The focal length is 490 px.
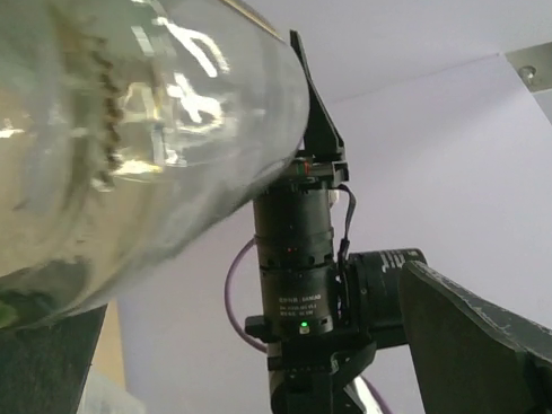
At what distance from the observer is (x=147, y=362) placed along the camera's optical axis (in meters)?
0.94

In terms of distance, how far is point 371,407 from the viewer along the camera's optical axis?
400 mm

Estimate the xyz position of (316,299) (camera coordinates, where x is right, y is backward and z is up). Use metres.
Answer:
(0.029, -0.349, -0.065)

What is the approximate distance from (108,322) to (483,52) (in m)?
0.97

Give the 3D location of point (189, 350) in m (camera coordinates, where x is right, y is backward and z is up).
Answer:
(-0.164, -0.932, -0.270)

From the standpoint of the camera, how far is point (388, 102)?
3.607 feet

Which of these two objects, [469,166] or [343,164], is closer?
[343,164]

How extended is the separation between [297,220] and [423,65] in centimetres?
85.8

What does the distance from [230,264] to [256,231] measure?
2.049 feet

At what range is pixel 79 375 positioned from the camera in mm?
127

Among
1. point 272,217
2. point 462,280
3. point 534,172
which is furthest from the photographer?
point 534,172

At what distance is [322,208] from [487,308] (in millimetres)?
246

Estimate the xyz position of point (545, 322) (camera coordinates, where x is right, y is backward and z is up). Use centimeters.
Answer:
(47.8, -86.5, -20.4)

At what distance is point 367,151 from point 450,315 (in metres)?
0.97

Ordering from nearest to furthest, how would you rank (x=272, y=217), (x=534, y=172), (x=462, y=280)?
(x=272, y=217)
(x=462, y=280)
(x=534, y=172)

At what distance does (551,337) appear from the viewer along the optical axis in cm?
8.9

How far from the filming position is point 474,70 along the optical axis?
110.3cm

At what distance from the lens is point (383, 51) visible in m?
0.98

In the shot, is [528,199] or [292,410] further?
[528,199]

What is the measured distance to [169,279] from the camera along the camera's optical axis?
0.99 metres

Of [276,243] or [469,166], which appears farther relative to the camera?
[469,166]

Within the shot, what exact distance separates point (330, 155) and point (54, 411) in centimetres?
24.7

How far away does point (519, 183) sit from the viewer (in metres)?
0.98
